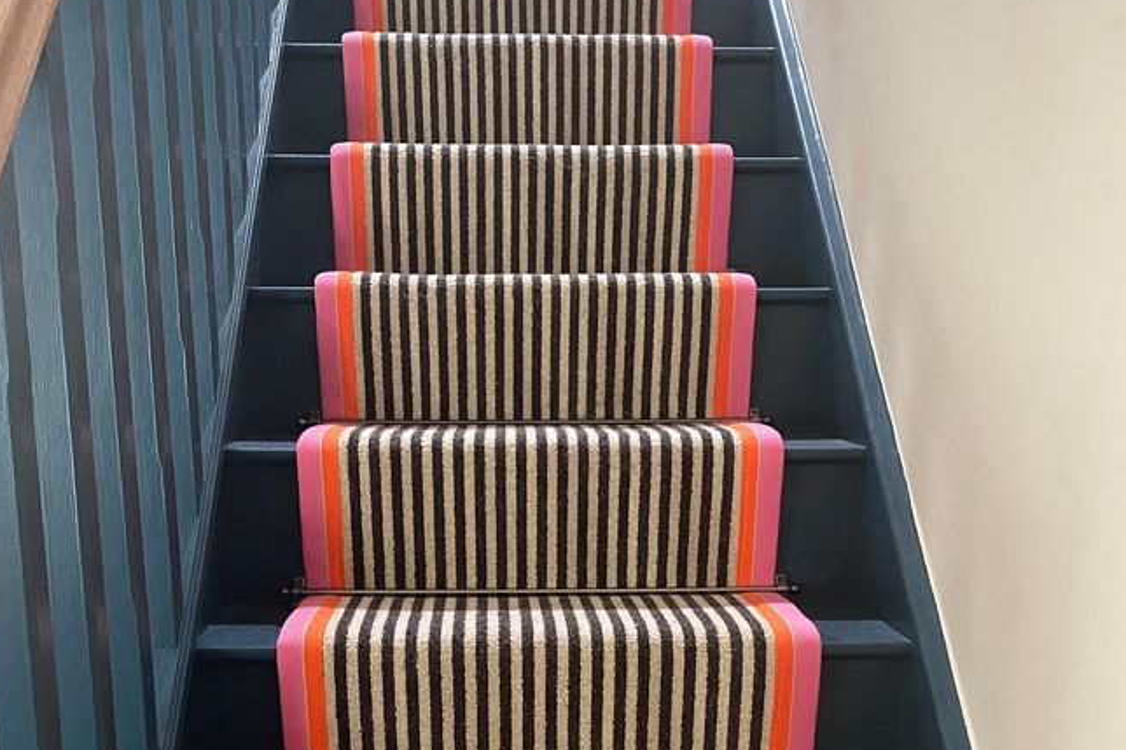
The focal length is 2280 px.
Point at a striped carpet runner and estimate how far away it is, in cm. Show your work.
Location: (534, 347)
Edges: (317, 347), (750, 343)
Span in pixels = sqrt((750 - 317)**2 + (347 - 343)**2) = 433 px
True span ~ 55.8 cm
Distance = focal length * true span / span in pixels = 2280 * 55.8 / 433 = 293.8 cm
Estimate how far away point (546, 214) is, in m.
3.122
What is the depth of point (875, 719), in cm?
259.6
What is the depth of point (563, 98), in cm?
331.9
